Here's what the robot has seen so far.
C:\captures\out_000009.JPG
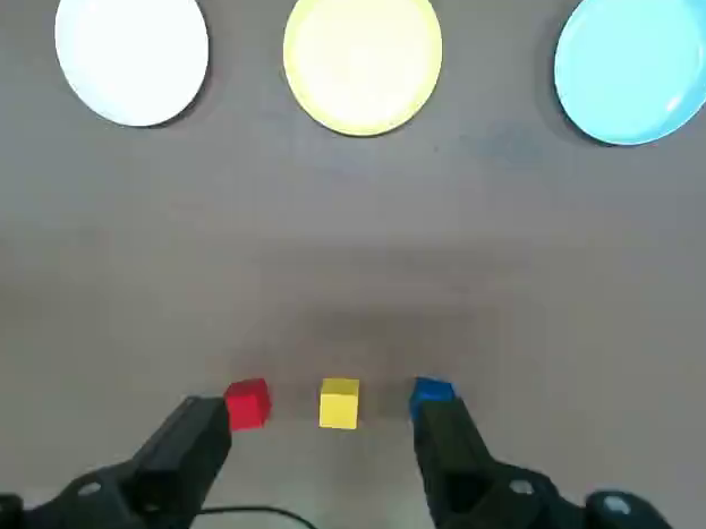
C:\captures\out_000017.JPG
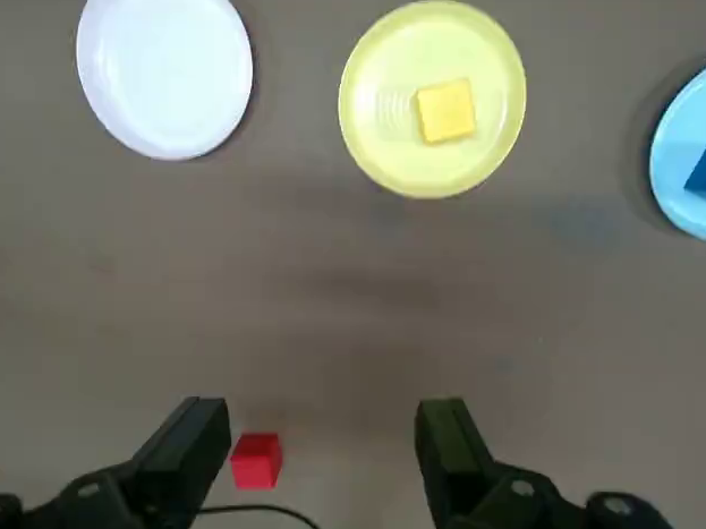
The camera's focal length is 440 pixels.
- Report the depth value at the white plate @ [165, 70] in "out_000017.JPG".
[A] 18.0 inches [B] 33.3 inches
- A
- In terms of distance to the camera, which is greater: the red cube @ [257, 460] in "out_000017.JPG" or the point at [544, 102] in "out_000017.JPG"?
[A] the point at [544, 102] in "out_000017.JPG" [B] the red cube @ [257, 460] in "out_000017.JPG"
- B
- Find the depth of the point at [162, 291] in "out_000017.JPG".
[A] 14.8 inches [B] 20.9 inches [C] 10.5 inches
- B
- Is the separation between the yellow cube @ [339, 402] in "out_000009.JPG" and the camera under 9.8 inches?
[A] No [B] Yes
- A
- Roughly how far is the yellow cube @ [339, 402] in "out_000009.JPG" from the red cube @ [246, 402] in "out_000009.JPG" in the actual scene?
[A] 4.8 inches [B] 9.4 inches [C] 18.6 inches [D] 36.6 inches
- A
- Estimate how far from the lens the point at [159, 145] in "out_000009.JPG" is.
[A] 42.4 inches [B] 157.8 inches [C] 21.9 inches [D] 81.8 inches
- C
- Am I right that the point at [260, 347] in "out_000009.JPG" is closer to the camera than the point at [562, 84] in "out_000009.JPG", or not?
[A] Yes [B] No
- B
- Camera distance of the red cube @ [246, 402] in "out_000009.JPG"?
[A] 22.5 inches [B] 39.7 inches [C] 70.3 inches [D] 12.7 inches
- A
